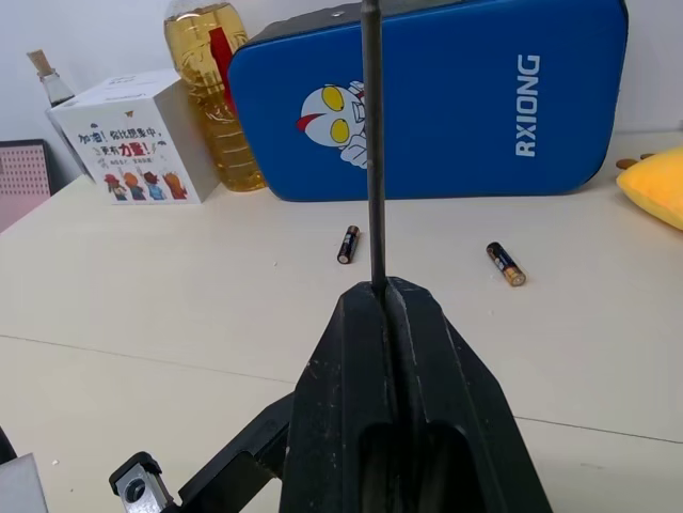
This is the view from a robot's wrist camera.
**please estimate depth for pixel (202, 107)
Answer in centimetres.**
Depth: 53.8 cm.

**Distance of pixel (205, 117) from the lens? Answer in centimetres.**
Estimated at 54.4 cm.

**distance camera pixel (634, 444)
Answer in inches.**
It's 9.6 in away.

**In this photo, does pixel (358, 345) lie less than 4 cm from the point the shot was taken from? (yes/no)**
no

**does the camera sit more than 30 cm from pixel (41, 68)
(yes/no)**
yes

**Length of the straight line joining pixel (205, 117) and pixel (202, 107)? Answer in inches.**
~0.5 in

